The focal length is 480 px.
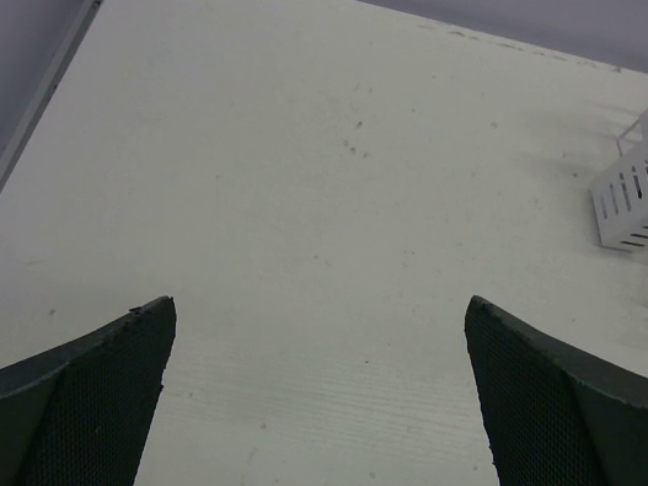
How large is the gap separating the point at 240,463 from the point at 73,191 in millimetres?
282

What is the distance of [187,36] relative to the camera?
55.0cm

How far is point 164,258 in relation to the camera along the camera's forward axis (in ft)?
1.395

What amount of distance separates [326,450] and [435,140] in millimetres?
344

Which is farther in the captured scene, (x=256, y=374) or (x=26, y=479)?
(x=256, y=374)

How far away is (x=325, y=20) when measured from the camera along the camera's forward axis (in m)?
0.596

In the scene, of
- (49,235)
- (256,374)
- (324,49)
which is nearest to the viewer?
(256,374)

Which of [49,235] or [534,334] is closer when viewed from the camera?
[534,334]

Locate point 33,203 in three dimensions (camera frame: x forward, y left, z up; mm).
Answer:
(432, 258, 35)

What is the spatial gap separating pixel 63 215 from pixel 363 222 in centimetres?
27.3

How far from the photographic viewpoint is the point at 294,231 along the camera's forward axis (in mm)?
456

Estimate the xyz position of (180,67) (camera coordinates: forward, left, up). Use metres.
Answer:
(0.527, 0.156, 0.191)

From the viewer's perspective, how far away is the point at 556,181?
1.756ft

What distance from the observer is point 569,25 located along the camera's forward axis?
2.047 feet

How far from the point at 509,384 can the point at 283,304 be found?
0.323 meters

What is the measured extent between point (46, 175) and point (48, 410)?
1.387ft

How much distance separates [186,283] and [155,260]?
3.5cm

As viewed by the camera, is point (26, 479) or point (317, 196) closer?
point (26, 479)

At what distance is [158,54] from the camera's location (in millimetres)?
531

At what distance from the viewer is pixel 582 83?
0.618m

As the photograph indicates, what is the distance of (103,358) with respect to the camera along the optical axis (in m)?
0.108

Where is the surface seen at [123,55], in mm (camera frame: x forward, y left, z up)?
(523, 215, 201)

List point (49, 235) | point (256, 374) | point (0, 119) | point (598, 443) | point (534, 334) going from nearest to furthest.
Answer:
point (598, 443), point (534, 334), point (256, 374), point (49, 235), point (0, 119)
